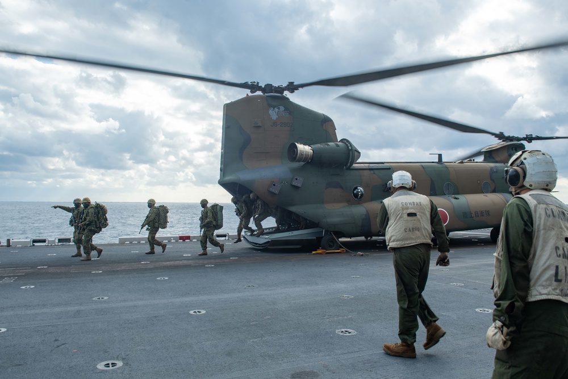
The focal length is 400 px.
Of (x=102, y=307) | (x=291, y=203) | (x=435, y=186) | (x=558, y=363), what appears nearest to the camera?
(x=558, y=363)

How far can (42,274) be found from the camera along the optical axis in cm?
839

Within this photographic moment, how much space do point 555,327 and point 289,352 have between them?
246 centimetres

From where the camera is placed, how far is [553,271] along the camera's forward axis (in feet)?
7.28

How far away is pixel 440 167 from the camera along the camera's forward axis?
47.6ft

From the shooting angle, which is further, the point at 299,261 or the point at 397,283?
the point at 299,261

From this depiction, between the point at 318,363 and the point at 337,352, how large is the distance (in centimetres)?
35

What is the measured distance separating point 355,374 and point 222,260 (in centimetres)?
730

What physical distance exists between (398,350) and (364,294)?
8.21 ft

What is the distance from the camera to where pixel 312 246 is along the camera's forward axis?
13.2 meters

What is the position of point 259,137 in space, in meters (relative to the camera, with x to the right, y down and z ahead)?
(-0.75, -1.57, 12.29)

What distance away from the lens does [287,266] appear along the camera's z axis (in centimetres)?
940

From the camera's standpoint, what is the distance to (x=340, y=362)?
3.74 m

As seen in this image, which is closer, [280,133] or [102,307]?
[102,307]

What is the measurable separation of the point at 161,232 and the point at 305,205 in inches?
1244

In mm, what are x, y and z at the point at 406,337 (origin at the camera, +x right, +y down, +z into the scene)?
(1175, 1416, 3867)

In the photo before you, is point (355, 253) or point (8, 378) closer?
point (8, 378)

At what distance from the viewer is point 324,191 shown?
1246 centimetres

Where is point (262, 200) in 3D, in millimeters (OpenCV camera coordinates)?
(-660, 326, 12211)

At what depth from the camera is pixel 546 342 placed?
215 centimetres

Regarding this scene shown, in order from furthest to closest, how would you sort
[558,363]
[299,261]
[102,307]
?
[299,261] → [102,307] → [558,363]

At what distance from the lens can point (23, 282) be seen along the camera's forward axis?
748 centimetres

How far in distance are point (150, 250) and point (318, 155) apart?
18.7ft
